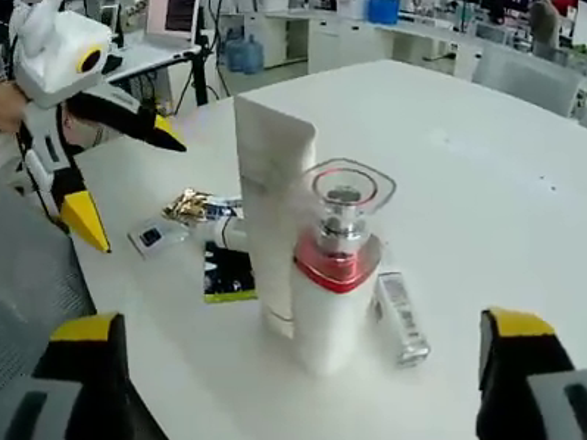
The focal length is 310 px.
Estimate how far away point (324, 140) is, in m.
0.530
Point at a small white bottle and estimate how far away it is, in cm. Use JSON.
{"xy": [339, 253], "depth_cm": 13.9}
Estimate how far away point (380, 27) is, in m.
2.394
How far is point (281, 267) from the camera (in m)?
0.184
